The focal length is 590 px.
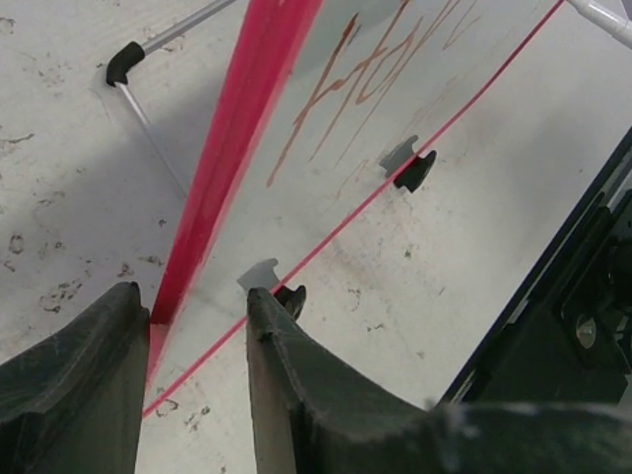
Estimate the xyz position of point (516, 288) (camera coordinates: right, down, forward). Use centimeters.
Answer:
(15.7, 4.1, 50.6)

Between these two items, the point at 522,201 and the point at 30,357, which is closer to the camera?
the point at 30,357

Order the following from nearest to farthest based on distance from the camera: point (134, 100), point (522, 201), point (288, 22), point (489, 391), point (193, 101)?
1. point (288, 22)
2. point (134, 100)
3. point (193, 101)
4. point (489, 391)
5. point (522, 201)

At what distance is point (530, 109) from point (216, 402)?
37.7 centimetres

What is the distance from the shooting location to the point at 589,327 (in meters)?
0.556

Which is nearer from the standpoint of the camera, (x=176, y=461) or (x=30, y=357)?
(x=30, y=357)

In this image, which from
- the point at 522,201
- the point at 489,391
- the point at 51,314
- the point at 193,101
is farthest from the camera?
the point at 522,201

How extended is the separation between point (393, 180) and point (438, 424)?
0.391m

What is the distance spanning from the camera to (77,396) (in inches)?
3.07

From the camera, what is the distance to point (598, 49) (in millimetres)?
626

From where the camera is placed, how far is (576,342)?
21.39 inches

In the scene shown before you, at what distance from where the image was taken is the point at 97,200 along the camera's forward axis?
282 millimetres

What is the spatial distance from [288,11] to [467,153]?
431 millimetres

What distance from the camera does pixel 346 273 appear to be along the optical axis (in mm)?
386

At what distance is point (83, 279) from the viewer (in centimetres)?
27.4

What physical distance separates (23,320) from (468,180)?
34.2cm

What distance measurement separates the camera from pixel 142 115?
0.300 m

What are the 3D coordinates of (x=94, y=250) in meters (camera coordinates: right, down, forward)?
(-0.109, 0.007, 0.279)

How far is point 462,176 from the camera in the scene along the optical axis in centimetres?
47.1

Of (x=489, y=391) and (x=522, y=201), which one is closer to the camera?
(x=489, y=391)

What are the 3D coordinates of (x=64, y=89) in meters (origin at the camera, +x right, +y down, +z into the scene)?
(-0.124, -0.073, 0.276)

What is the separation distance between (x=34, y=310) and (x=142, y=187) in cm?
8.3

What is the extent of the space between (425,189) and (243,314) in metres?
0.179
